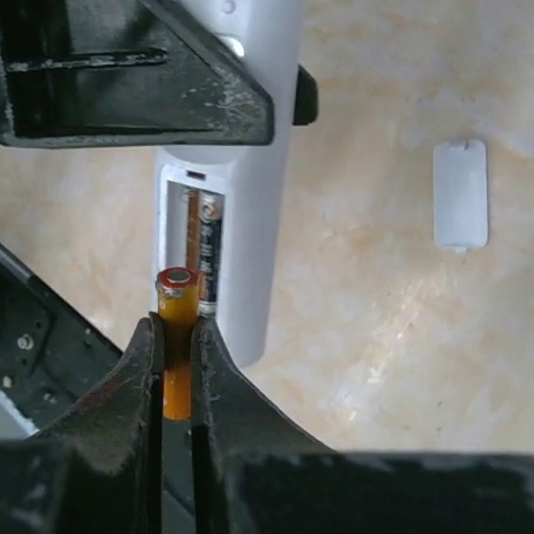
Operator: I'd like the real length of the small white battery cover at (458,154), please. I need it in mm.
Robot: 62 millimeters
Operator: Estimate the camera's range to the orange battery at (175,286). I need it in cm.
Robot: 13.8 centimeters
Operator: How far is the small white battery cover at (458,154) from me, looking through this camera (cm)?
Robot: 31.8 centimeters
